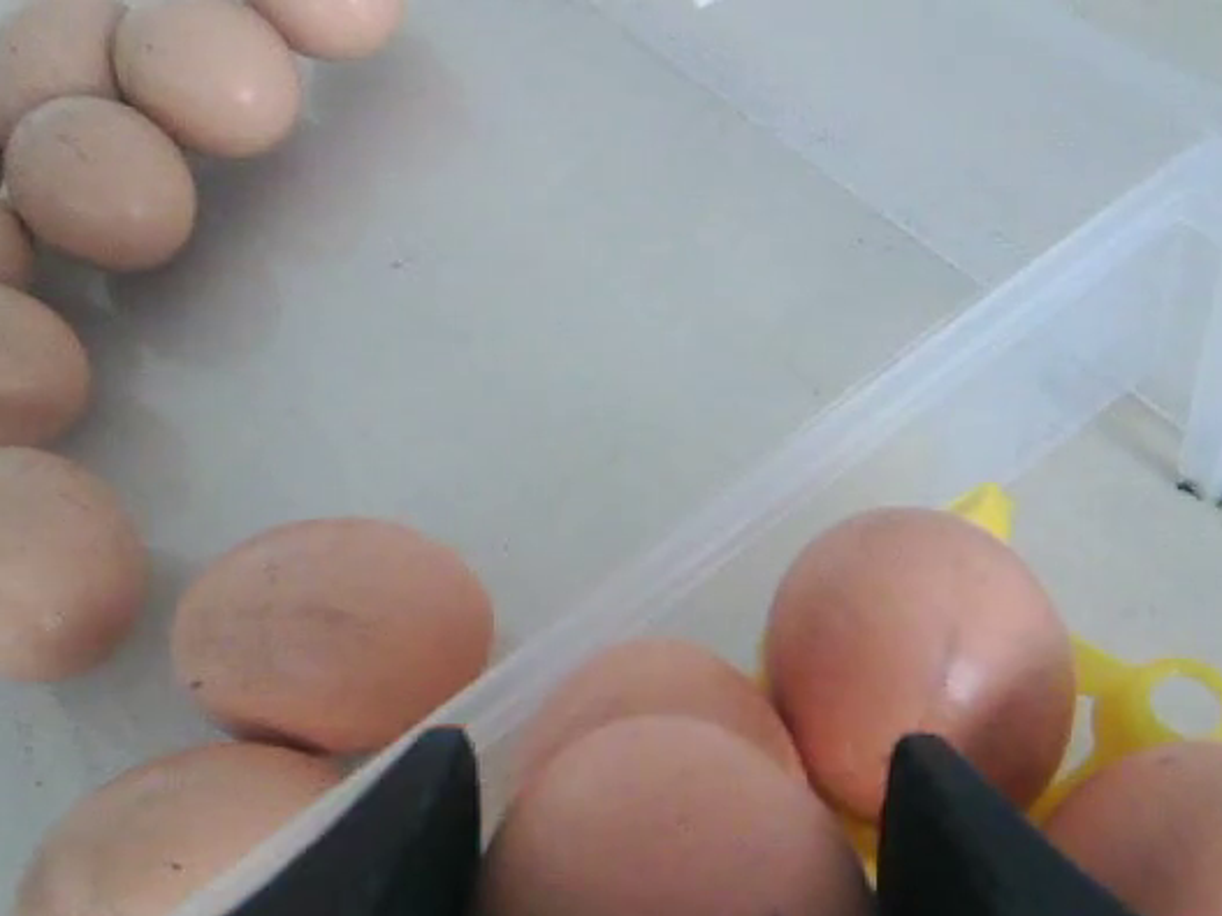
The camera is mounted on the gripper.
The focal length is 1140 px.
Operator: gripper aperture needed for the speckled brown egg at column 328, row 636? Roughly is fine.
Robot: 0.06 m
